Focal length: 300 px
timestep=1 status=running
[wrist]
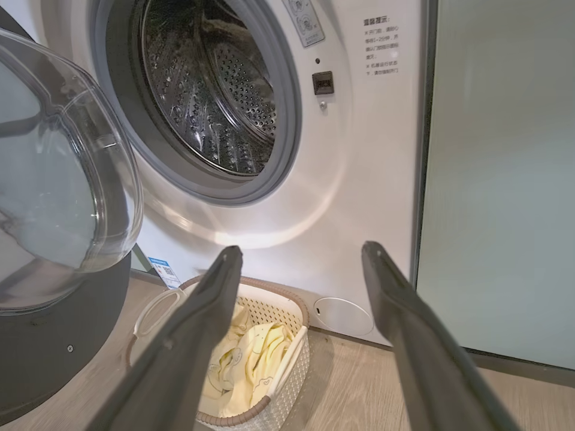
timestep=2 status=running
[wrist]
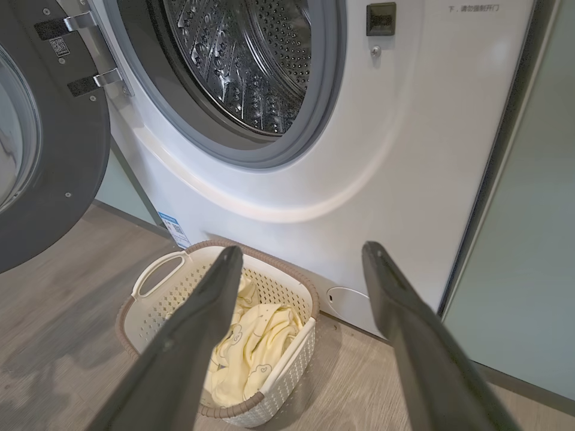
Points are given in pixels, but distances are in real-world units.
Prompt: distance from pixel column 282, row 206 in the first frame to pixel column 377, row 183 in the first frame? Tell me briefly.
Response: Looks like 15.6 cm.

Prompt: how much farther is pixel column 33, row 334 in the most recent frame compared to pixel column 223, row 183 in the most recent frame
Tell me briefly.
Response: About 18.8 cm.

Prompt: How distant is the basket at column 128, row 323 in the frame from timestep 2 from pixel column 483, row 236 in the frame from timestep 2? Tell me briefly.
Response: They're about 49.3 cm apart.

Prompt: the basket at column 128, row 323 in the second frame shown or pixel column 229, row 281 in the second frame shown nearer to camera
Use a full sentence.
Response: I'd say pixel column 229, row 281 in the second frame shown.

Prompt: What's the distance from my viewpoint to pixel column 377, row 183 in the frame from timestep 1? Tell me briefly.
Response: That's 32.7 cm.

